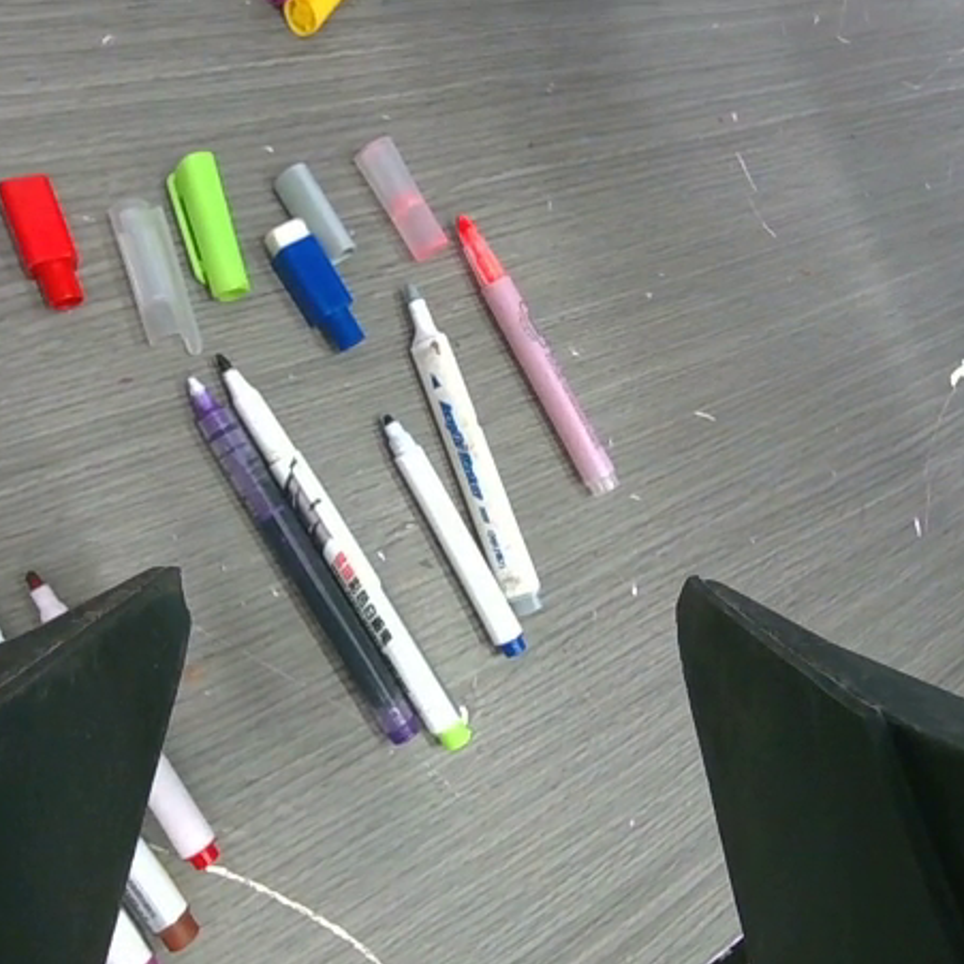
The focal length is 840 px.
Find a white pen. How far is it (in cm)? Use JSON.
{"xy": [422, 477], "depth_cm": 25.8}
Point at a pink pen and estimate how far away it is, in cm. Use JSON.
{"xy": [586, 452], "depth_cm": 28.4}
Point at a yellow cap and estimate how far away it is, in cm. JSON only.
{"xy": [306, 13], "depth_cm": 26.5}
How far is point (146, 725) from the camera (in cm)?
12.8
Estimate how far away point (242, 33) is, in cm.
26.2
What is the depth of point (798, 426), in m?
0.343
